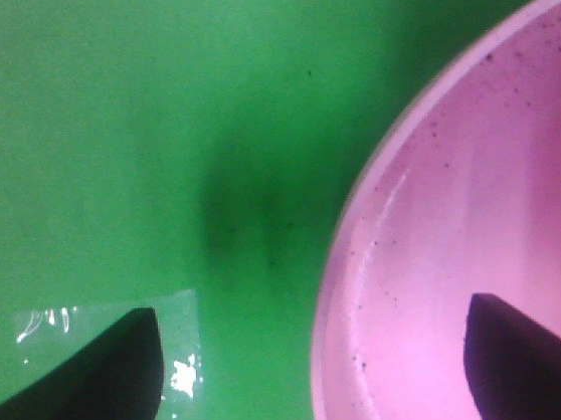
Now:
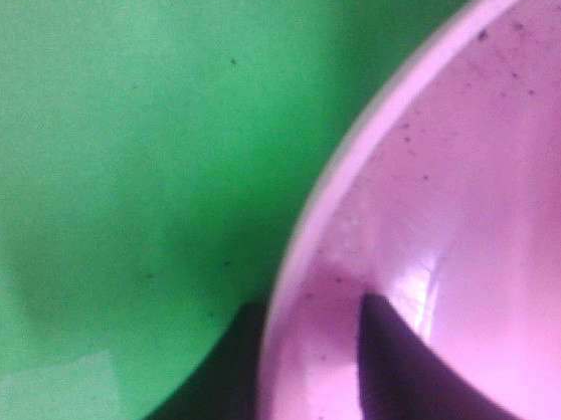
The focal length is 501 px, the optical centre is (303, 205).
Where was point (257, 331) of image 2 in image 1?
on the gripper
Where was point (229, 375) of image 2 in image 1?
on the gripper
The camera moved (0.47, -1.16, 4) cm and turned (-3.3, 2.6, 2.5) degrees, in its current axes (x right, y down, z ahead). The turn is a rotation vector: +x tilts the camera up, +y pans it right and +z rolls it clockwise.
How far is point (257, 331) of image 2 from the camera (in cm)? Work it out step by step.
Match in image 1: it moves with the camera, so can't triangulate
Depth by eye ≈ 10.0 cm
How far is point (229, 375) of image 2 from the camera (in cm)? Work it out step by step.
Match in image 1: it moves with the camera, so can't triangulate
Depth by eye ≈ 8.3 cm
